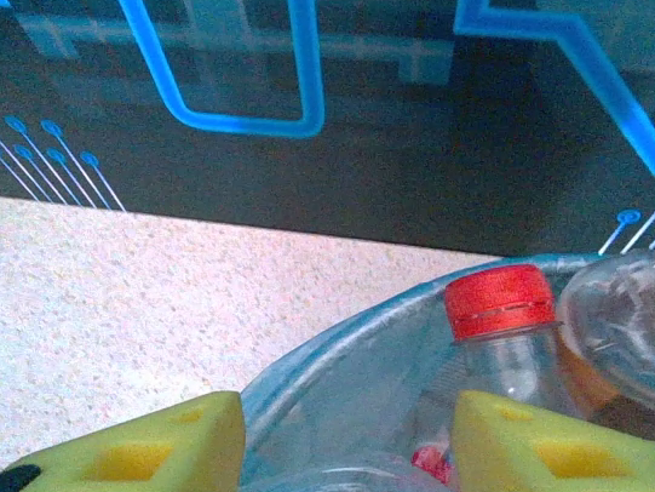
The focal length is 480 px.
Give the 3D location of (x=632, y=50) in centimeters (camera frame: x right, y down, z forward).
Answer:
(18.0, -11.6, 27.0)

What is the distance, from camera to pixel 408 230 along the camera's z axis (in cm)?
46.9

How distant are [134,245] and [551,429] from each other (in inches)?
19.90

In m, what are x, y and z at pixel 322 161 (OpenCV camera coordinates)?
(-0.004, -0.072, 0.408)

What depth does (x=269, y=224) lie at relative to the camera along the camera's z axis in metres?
0.508

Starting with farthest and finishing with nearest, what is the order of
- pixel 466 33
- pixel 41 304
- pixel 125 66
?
pixel 41 304
pixel 125 66
pixel 466 33

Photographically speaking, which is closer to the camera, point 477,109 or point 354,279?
point 477,109

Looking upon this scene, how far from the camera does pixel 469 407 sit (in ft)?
0.275

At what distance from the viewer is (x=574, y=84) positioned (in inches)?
11.70

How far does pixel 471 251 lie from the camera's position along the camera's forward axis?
479mm

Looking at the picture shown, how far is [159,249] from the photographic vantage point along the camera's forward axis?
51.0 cm

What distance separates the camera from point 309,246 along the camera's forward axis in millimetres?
499

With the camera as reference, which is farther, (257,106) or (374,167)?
(374,167)

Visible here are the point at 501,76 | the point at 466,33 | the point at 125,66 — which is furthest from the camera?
the point at 125,66

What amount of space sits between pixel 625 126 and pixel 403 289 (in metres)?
0.234

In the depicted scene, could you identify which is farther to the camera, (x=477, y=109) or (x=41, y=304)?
(x=41, y=304)

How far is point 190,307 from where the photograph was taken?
18.60 inches

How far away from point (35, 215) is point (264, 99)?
1.140 feet

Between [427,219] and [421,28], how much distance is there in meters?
0.199

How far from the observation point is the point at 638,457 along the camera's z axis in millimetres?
63

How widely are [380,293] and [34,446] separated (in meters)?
0.334

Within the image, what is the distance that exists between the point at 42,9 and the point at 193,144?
14.3cm

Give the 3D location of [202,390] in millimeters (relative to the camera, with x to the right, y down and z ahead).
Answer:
(-112, 130, 429)
